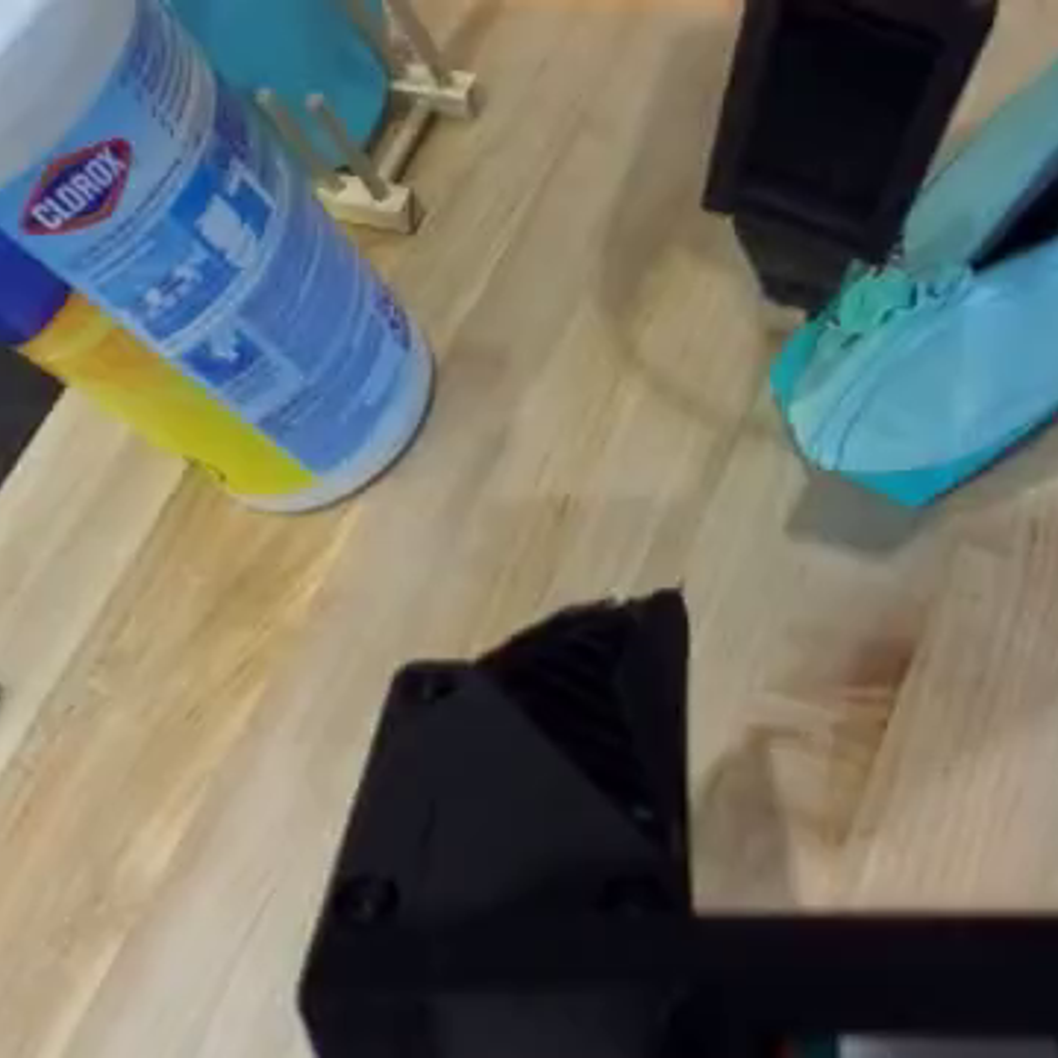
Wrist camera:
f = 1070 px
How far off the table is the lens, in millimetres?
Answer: 364 mm
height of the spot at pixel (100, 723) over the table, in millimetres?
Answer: 0 mm
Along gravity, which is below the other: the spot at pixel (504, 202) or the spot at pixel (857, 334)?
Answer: the spot at pixel (504, 202)
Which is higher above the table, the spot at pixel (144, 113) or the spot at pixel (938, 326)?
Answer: the spot at pixel (144, 113)
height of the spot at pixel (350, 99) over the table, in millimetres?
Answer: 28 mm
